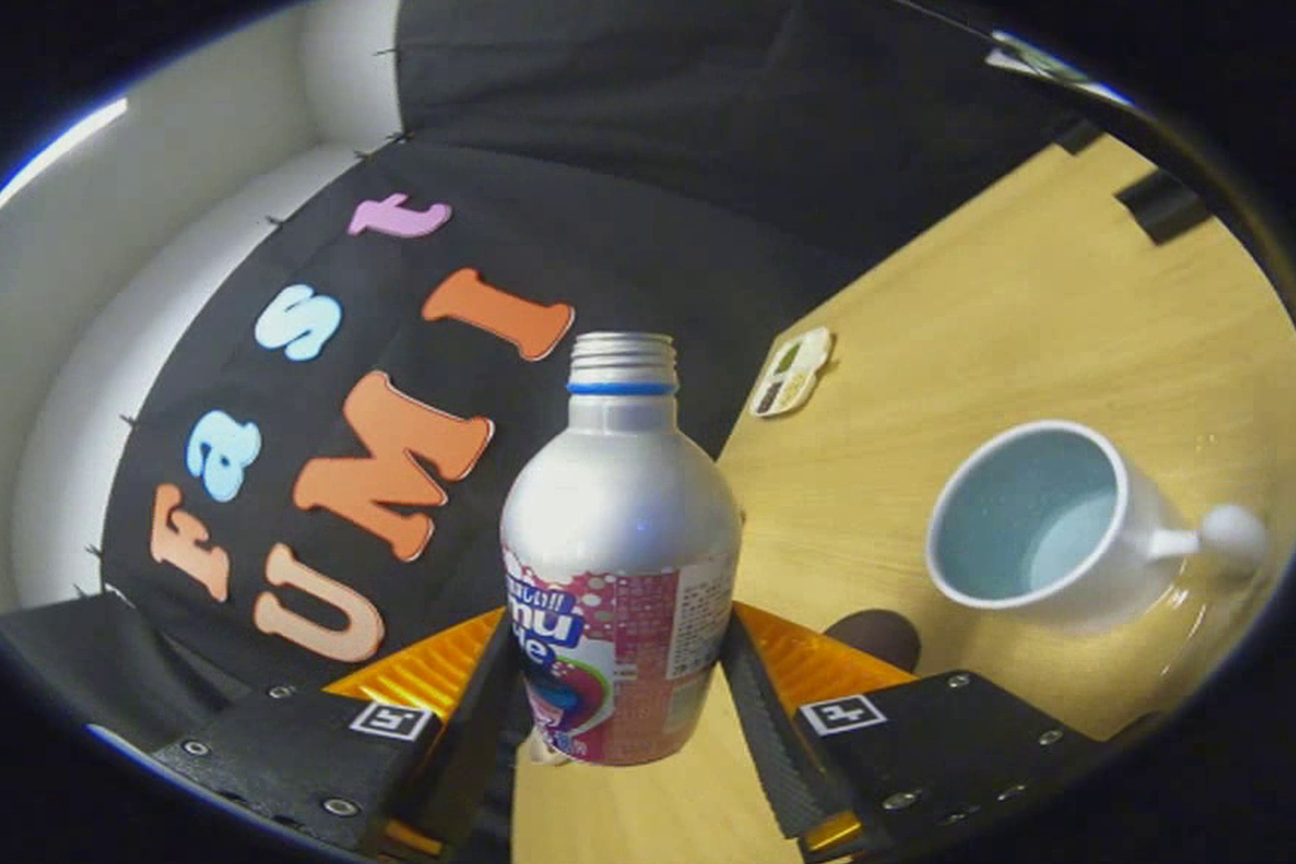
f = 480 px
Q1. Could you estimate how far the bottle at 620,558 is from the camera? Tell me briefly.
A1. Estimated at 10.0 centimeters.

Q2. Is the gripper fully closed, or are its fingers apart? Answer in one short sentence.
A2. The gripper's fingers are apart, with a bottle between them.

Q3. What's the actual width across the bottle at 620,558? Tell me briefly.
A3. About 5.7 centimeters.

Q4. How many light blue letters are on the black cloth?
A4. Two letters

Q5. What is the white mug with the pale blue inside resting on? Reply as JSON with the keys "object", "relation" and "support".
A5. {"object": "white mug", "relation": "on", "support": "wooden table"}

